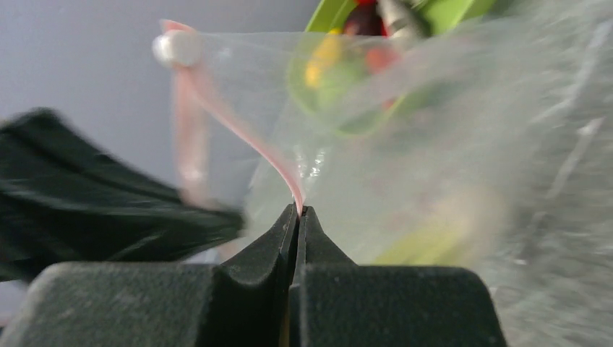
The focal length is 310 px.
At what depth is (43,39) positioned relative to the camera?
469 mm

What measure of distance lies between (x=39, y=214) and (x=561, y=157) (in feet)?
1.503

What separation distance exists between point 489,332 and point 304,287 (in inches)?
0.72

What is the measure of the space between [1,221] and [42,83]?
47.7 centimetres

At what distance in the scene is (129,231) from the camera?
16.4cm

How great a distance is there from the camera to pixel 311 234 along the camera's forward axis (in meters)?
0.104

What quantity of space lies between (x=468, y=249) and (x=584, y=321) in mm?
124

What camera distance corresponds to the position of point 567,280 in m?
0.324

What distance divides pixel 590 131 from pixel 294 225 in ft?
1.260

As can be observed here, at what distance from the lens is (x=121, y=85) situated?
0.551 metres

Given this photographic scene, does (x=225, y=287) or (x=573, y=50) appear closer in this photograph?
(x=225, y=287)

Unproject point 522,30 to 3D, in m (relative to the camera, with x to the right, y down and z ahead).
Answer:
(0.273, -0.185, 0.404)

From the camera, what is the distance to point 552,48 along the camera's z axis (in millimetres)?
375

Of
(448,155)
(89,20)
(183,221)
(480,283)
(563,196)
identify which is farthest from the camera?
(89,20)

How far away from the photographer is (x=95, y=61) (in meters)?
0.516

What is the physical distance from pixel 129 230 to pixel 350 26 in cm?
47.9

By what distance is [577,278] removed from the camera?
31.9cm

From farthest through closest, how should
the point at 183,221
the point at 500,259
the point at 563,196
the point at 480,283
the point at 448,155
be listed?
the point at 448,155 > the point at 500,259 > the point at 563,196 > the point at 183,221 > the point at 480,283

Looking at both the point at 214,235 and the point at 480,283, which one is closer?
the point at 480,283

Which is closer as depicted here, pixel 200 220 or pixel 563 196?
pixel 200 220

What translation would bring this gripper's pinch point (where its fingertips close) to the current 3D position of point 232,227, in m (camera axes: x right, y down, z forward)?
(-0.038, 0.012, 0.024)

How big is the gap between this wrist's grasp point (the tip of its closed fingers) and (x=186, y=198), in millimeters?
67

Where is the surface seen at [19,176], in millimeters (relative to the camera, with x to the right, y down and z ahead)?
(-132, 2, 140)

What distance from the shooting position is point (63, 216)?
15.1 centimetres

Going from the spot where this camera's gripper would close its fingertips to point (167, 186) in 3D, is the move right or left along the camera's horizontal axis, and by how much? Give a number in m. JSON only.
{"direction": "left", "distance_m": 0.074}

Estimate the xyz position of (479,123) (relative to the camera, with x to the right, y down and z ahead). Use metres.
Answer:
(0.222, -0.064, 0.414)

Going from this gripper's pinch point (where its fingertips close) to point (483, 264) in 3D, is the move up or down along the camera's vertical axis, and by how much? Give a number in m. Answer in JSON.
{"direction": "down", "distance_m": 0.095}
